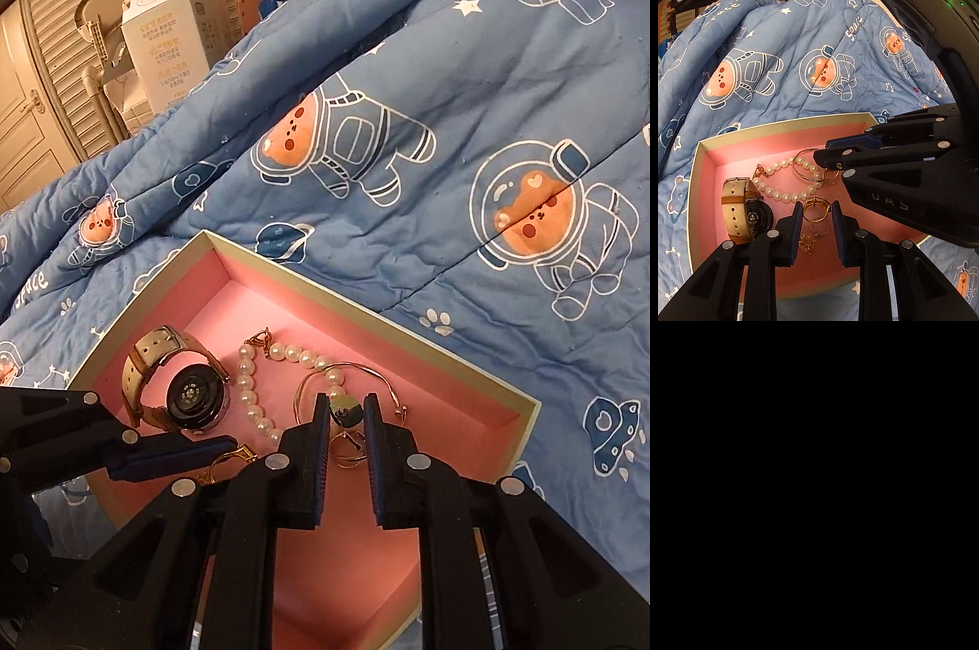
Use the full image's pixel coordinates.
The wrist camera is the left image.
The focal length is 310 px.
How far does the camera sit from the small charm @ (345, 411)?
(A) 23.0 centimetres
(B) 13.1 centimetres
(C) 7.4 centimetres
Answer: B
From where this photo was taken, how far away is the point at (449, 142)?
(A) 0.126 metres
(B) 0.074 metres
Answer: A
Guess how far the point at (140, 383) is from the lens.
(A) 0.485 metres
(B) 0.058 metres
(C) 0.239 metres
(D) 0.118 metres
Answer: D
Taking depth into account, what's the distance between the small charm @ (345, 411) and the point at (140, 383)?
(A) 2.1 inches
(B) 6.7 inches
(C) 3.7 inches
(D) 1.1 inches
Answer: C
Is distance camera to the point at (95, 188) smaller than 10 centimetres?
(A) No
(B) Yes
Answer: A
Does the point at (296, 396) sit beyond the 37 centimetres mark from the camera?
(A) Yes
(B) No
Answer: B
